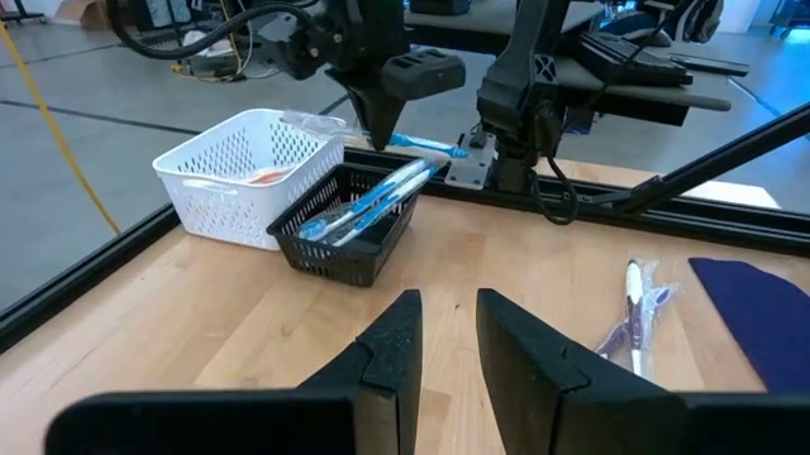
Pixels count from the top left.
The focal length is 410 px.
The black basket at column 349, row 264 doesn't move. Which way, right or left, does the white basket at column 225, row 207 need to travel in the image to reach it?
Right.
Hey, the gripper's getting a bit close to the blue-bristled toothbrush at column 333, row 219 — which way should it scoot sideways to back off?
Right.
